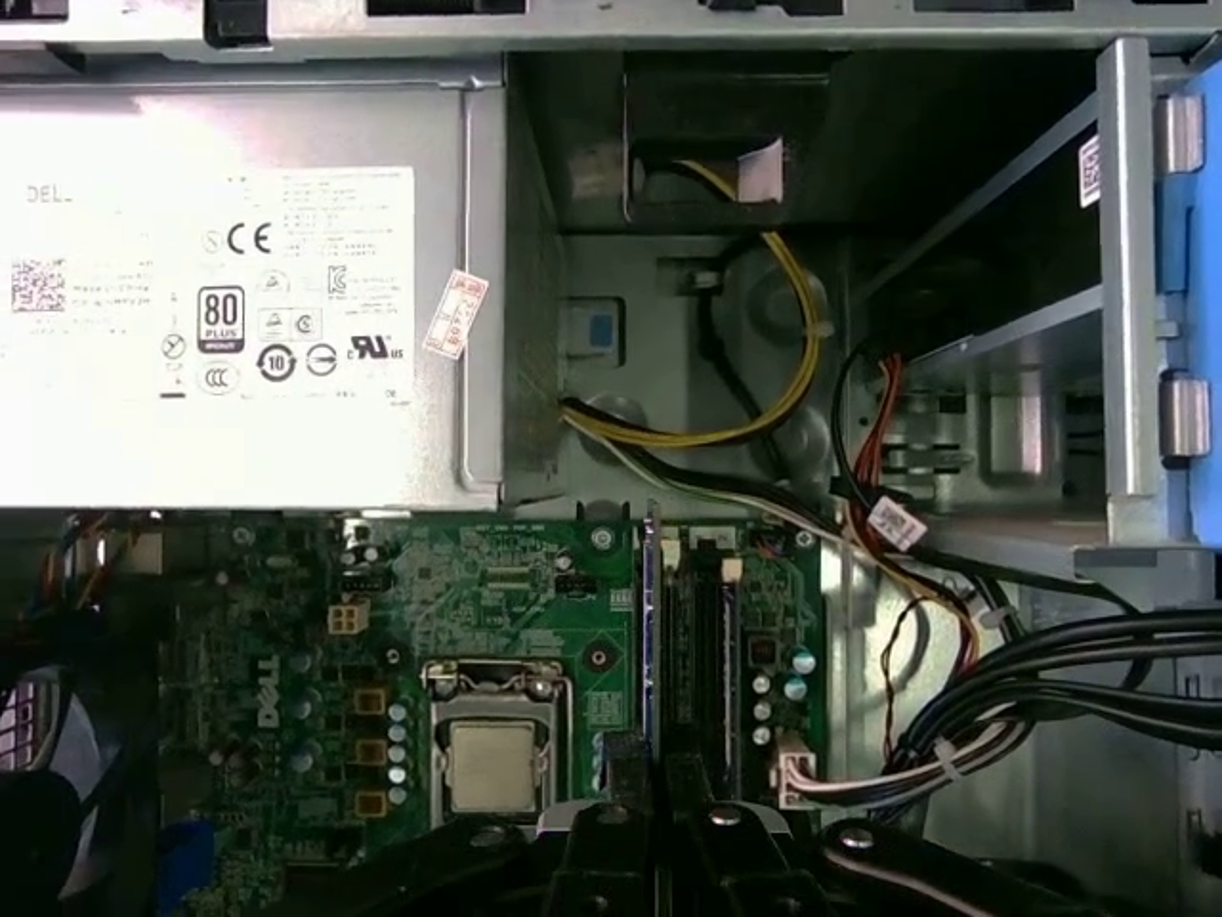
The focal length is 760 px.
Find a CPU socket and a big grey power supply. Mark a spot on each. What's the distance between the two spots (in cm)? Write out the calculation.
CPU socket: pixel (493, 734), depth ≈ 26.8 cm
Big grey power supply: pixel (231, 287), depth ≈ 13.6 cm
Gap across the image ≈ 13.0 cm
Depth gap = 26.8 - 13.6 = 13.2 cm
Distance = √(gap across the image² + depth gap²) = √(13.0² + 13.2²) = 18.5 cm
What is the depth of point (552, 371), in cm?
23.0
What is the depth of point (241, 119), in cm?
13.6
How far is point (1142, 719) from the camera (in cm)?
17.9
